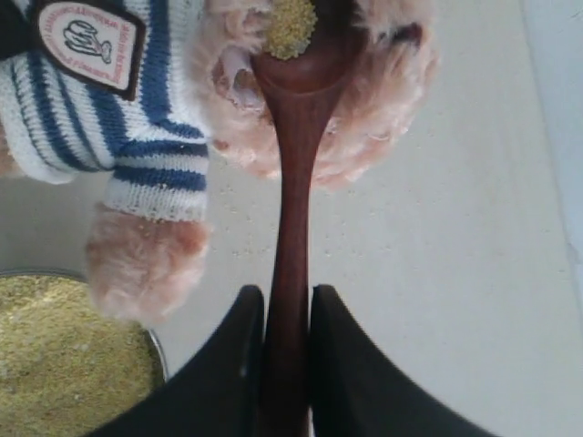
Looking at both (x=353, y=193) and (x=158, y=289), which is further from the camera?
(x=353, y=193)

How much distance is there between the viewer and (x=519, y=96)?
425 millimetres

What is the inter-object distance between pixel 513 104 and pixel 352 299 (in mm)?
241

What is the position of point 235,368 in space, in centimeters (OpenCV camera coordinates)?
(-0.9, 2.9, 7.9)

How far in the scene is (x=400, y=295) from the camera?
36.7 centimetres

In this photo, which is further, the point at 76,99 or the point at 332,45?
the point at 76,99

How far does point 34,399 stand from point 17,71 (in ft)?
0.550

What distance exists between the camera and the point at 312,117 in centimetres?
11.8

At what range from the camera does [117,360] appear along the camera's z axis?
247mm

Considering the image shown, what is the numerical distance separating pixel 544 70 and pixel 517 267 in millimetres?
190

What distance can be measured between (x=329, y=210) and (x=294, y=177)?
0.235 m

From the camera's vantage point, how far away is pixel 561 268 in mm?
440

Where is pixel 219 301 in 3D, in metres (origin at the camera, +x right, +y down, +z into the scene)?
(-0.049, 0.071, 0.311)

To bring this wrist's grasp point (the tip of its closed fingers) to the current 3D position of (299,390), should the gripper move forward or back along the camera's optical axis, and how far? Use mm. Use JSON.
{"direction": "back", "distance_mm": 25}

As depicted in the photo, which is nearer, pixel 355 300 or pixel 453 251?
pixel 355 300

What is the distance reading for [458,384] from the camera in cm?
38.8

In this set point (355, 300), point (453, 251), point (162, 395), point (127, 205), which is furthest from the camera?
point (453, 251)

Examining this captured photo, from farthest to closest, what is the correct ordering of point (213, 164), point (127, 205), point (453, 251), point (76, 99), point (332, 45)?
point (453, 251), point (213, 164), point (127, 205), point (76, 99), point (332, 45)

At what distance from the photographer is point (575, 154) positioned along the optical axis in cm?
43.2

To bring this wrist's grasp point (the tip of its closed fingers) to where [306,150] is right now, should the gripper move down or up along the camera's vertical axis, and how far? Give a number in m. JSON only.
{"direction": "up", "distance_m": 0.044}

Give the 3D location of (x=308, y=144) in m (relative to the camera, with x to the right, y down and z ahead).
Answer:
(0.005, -0.014, 0.116)

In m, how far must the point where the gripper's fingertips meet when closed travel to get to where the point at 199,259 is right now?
0.080

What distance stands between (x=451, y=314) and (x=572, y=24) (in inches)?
10.81

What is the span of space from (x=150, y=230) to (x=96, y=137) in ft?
0.134

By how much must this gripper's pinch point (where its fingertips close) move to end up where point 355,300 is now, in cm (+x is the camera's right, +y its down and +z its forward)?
(5.2, 4.7, 23.1)

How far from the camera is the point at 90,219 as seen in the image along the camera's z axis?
282mm

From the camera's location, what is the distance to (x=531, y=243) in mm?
425
